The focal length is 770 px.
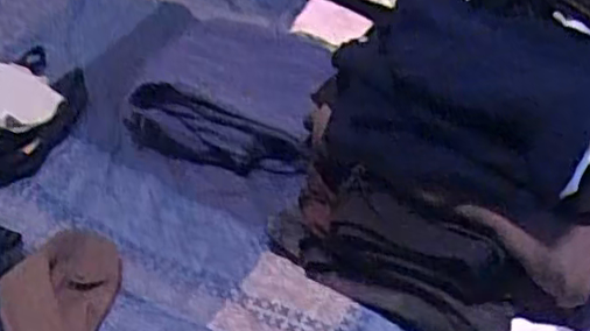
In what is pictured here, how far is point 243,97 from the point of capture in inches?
39.34

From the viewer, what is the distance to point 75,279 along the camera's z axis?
2.581ft

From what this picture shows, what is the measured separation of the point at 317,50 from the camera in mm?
1112

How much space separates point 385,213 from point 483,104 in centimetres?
15.0

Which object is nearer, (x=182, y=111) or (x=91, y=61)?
(x=182, y=111)

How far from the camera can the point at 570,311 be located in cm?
77.9

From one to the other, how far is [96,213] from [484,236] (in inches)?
18.12

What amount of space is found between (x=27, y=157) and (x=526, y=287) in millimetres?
628

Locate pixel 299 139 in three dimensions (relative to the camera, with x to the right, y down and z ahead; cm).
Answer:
(0.5, -3.4, 99.1)

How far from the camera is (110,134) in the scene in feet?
3.312

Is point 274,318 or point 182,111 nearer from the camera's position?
point 274,318

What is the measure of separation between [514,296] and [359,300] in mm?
160

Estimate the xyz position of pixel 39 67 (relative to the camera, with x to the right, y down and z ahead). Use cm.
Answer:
(-39.9, -15.3, 118.9)

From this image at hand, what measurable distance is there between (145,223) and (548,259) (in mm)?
466

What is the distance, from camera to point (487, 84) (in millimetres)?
763

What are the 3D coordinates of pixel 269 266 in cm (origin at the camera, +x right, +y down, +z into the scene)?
(-2.9, 11.5, 87.6)

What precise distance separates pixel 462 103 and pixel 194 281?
354 mm

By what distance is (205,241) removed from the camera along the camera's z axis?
915 mm

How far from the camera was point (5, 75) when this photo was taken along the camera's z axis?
105.5 centimetres

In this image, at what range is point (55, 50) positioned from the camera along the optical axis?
1225 millimetres

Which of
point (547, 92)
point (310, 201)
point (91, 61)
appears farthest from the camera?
point (91, 61)

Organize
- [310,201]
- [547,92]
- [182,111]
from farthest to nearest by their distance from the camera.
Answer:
1. [182,111]
2. [310,201]
3. [547,92]

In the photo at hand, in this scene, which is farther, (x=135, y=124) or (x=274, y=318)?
(x=135, y=124)
